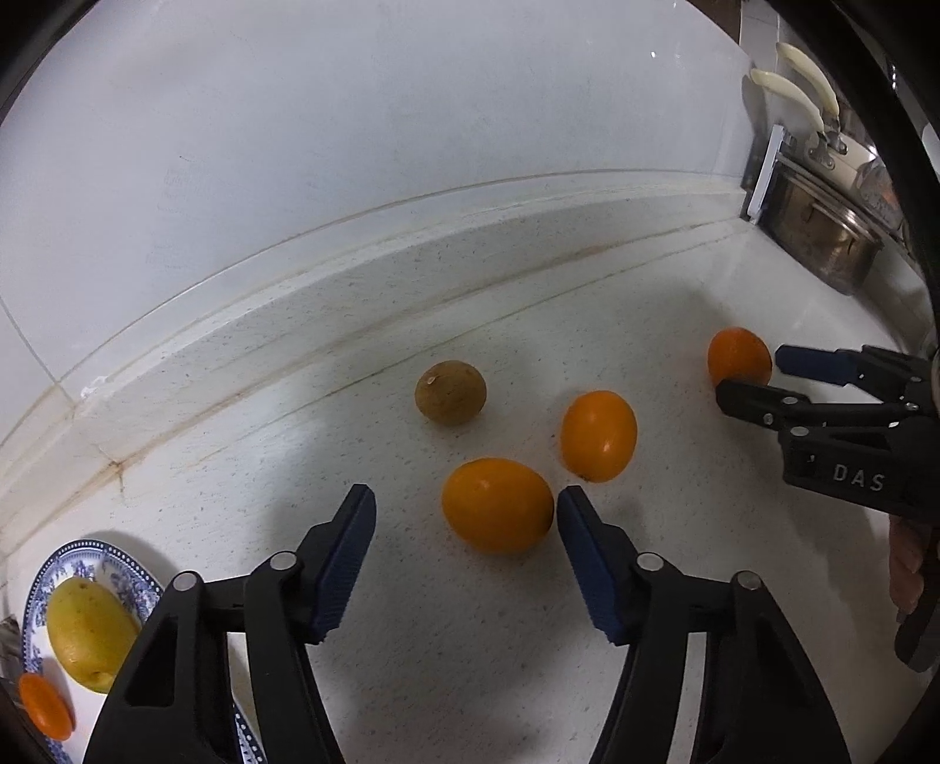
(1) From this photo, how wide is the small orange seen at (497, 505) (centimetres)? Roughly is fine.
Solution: 3 centimetres
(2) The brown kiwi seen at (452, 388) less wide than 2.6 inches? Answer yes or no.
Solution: yes
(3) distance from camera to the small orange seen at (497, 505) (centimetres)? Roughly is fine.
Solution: 10 centimetres
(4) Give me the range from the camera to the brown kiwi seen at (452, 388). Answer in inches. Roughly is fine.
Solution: 5 inches
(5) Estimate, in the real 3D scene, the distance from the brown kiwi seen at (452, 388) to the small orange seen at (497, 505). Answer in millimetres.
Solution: 51 millimetres
